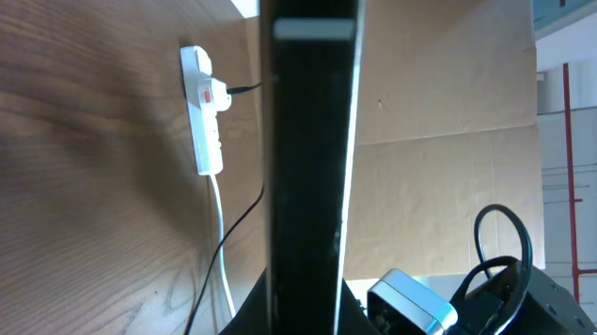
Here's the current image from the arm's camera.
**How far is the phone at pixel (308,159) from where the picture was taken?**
1.9 inches.

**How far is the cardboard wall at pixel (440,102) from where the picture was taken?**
34.2 inches.

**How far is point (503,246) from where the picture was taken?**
34.8 inches.

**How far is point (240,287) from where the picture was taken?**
25.8 inches.

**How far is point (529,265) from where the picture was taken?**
8.6 inches.

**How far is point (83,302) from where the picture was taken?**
10.2 inches.

